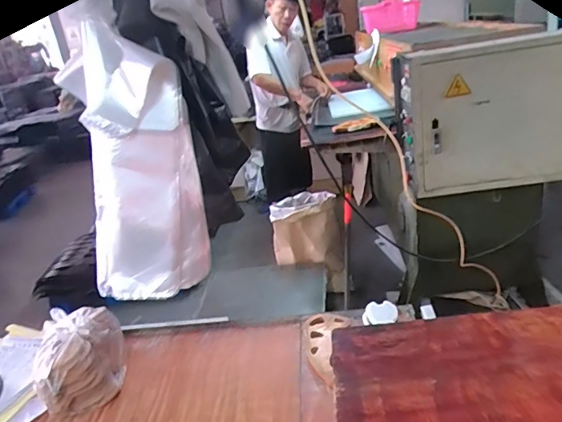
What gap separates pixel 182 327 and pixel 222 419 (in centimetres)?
36.4

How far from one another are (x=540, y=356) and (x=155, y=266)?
0.632 meters

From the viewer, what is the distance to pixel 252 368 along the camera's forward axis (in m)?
1.053

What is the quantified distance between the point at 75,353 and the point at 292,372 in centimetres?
48.0

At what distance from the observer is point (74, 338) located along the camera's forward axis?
1015 millimetres

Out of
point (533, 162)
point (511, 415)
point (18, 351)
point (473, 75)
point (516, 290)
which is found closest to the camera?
point (511, 415)

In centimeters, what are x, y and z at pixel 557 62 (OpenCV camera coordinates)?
(85.2, -45.6, 138.2)

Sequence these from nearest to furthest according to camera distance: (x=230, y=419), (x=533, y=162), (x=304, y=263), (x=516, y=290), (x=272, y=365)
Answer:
(x=230, y=419), (x=272, y=365), (x=533, y=162), (x=516, y=290), (x=304, y=263)

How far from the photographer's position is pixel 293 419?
0.903 meters

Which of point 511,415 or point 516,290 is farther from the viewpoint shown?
point 516,290

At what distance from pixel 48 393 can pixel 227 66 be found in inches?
31.34

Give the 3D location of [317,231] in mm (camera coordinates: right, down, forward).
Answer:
(180, 102, 2236)

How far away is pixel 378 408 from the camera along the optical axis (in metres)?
0.635

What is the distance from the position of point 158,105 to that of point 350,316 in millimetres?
714

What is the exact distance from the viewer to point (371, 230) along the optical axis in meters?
2.683

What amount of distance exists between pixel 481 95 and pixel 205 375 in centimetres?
118.2

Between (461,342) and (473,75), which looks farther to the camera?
(473,75)

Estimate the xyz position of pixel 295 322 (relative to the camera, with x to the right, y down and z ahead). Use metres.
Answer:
(0.038, 0.295, 1.180)

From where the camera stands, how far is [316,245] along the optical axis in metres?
2.284

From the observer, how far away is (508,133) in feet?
4.958

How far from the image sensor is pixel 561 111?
1.463 m

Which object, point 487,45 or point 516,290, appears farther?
point 516,290

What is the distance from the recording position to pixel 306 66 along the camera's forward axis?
2.668 metres
